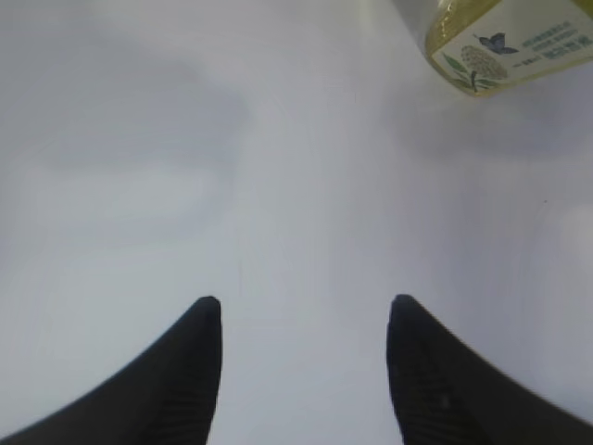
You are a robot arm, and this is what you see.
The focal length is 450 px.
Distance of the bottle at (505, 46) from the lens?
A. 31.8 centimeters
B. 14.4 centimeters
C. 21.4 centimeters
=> C
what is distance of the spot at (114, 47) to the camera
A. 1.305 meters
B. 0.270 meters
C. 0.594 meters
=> B
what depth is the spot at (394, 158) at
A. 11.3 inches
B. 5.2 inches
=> A
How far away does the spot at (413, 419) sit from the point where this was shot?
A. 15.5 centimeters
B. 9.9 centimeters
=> B
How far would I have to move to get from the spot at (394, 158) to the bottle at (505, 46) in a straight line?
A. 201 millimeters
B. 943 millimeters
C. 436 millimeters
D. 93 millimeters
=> D
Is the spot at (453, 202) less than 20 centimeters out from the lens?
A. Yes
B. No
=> B
